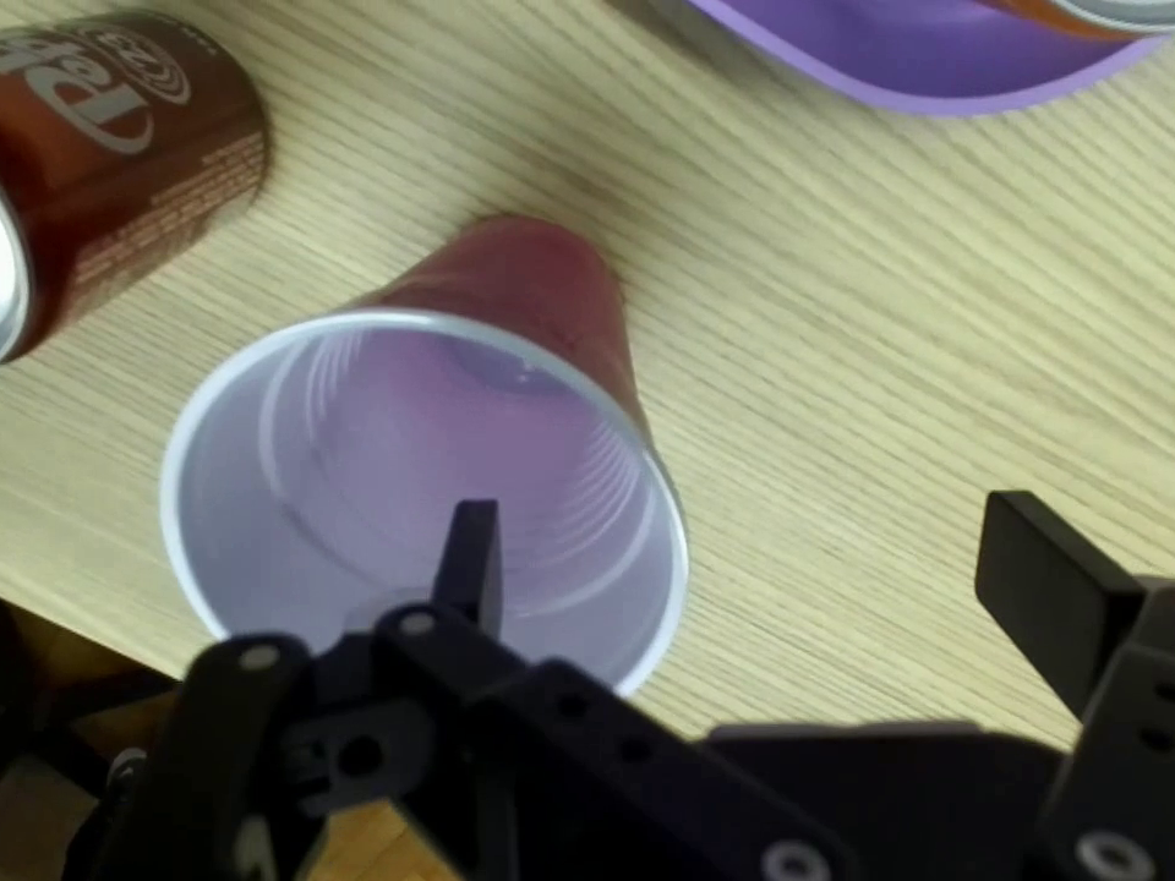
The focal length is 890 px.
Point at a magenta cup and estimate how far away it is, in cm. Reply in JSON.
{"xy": [442, 395], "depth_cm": 24.8}
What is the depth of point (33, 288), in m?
0.15
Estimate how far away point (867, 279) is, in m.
0.24
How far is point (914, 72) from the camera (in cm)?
19.8
